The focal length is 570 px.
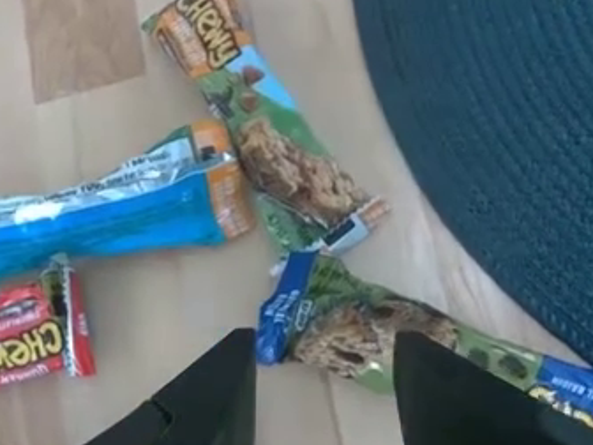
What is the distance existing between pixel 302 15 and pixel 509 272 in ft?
0.396

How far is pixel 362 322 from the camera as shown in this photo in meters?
0.179

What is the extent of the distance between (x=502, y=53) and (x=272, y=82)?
0.273ft

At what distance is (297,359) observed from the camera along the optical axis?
0.182 meters

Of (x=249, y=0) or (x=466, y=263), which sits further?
(x=249, y=0)

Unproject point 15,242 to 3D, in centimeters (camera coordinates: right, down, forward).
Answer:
(-9.4, 0.7, 18.8)

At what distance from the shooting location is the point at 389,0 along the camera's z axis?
21.9 centimetres

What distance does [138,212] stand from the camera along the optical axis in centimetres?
18.6

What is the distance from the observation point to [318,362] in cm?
18.0

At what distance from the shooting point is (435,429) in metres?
0.084

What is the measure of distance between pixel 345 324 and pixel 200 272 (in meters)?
0.057

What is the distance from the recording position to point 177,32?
20.7 cm

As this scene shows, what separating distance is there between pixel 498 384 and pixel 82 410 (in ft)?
0.533

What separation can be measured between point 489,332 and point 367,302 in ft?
0.144

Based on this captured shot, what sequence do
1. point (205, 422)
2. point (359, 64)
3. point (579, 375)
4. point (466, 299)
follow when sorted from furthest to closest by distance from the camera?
point (359, 64)
point (466, 299)
point (579, 375)
point (205, 422)

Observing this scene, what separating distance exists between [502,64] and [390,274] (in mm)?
85

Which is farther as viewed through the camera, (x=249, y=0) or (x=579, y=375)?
(x=249, y=0)

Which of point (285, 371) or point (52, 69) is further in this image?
point (52, 69)

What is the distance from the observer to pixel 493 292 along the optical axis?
0.635ft

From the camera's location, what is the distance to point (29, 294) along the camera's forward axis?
0.190 meters

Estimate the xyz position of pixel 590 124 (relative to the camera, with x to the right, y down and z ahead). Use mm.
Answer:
(100, -33, 202)

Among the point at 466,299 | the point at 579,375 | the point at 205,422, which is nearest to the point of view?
the point at 205,422

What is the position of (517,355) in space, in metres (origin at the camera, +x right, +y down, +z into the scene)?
(0.066, 0.040, 0.172)
